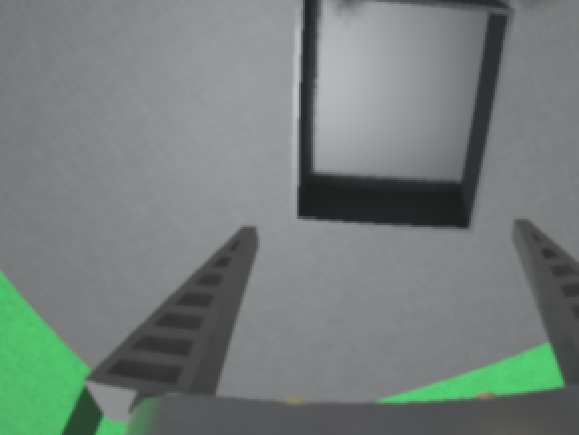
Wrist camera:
how far away is pixel x=451, y=177 from the camera in this shot
Use cm.
=> 30.6
Depth of the tray @ x=393, y=105 from the viewer in cm?
=> 28.4
What depth does the camera see pixel x=523, y=285 at in cm?
=> 35.4
Estimate the depth separation of pixel x=85, y=369 relative to pixel x=427, y=245. Use cm.
=> 139.1
